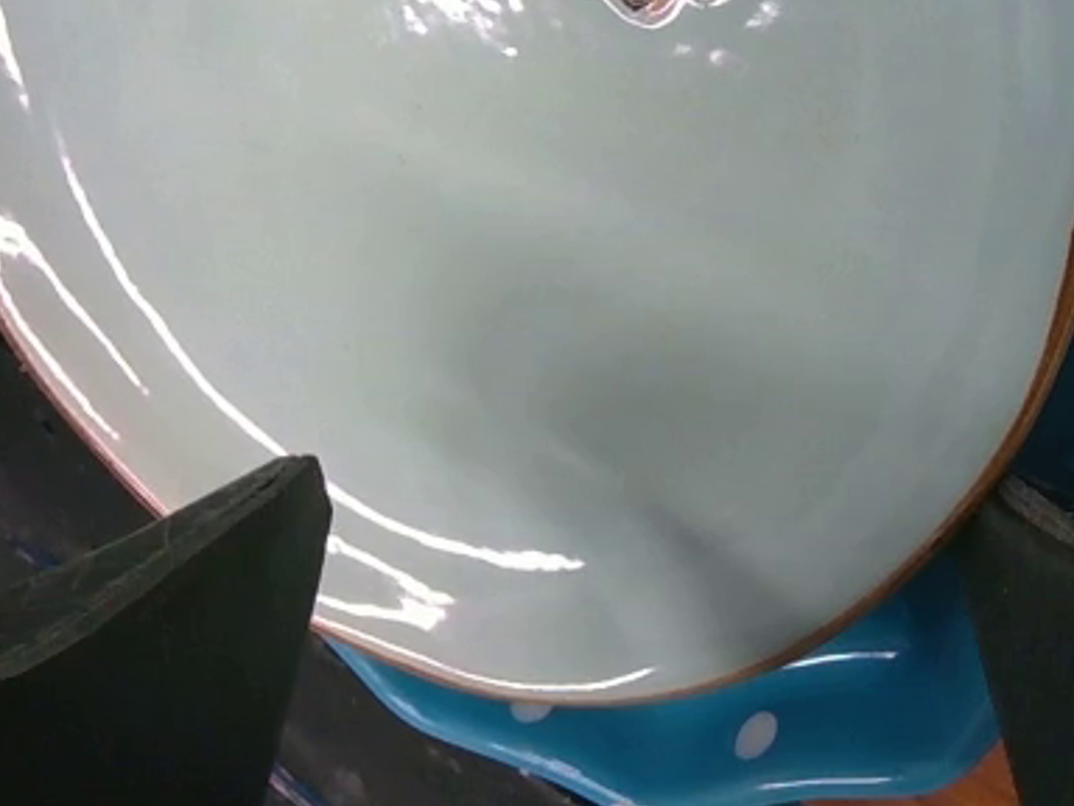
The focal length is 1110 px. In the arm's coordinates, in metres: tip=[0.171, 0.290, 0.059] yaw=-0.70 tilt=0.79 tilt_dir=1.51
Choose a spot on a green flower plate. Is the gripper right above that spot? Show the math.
Green flower plate: at (510, 275)
Going straight down, the gripper lands at: (671, 456)
Error right in the picture ≈ -0.029 m
Error up in the picture ≈ 0.023 m
Picture right, in the arm's axes = (cos(yaw), sin(yaw)) = (cos(-0.70), sin(-0.70)) = (0.765, -0.644)
Picture up, in the arm's axes = (-sin(yaw), cos(yaw)) = (0.644, 0.765)
Move = error right × picture right + error up × picture up = -0.029 × (0.765, -0.644) + 0.023 × (0.644, 0.765) = (-0.007, 0.036) m
New position = tip + move = (0.171, 0.290) + (-0.007, 0.036) = (0.164, 0.326) m
Length of the move = √((-0.007)² + 0.036²) = 0.037 m
Lined up (within 0.02 m)? 0.037 ≥ 0.02, so no
